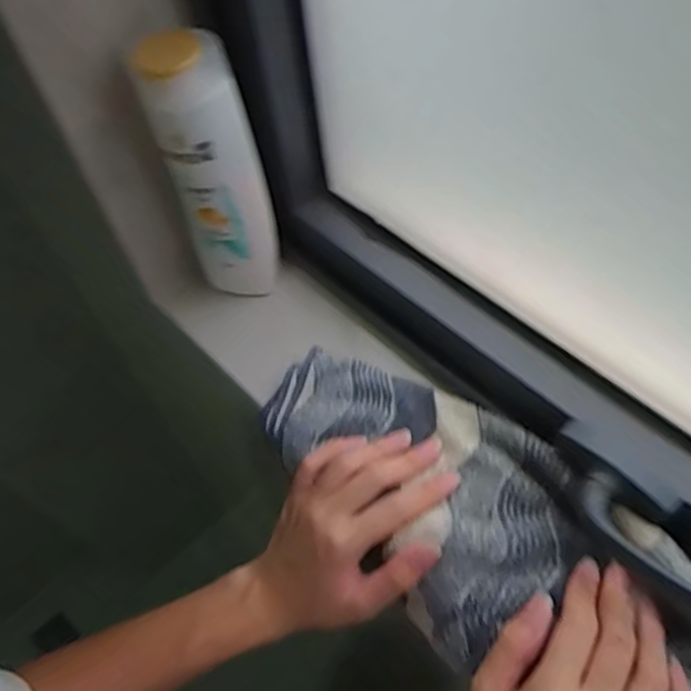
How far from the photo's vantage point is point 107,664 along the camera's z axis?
0.430 meters

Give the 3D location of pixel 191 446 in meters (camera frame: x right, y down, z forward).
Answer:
(-0.348, 0.229, 1.427)

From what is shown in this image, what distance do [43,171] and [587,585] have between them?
97.3 cm

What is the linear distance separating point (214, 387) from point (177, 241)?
920 millimetres

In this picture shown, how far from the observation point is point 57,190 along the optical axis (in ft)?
3.411

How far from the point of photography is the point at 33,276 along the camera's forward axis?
111.5 centimetres

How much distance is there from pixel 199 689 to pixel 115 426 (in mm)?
582

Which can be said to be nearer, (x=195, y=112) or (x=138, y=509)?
(x=195, y=112)

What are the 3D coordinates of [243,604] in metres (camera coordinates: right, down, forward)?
(-0.070, 0.178, 0.432)

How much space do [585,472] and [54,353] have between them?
3.598ft

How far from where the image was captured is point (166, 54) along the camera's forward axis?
1.232ft

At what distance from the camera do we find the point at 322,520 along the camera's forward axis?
408 mm

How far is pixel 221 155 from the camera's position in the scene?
42.2 centimetres

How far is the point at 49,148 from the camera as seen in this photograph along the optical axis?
97.2 centimetres

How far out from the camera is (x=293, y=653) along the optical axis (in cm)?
134.4

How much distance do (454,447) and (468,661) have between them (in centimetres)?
13.1

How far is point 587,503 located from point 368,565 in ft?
0.463

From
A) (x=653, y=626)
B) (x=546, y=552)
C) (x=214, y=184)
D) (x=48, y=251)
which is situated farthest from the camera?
(x=48, y=251)

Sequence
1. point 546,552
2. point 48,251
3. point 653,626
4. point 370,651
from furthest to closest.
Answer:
point 370,651 → point 48,251 → point 546,552 → point 653,626

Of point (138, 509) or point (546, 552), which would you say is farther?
point (138, 509)

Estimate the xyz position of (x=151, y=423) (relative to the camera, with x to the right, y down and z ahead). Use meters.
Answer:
(-0.425, 0.172, 1.383)

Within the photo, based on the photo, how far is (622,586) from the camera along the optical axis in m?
0.369

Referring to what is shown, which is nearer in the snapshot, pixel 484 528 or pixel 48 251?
pixel 484 528
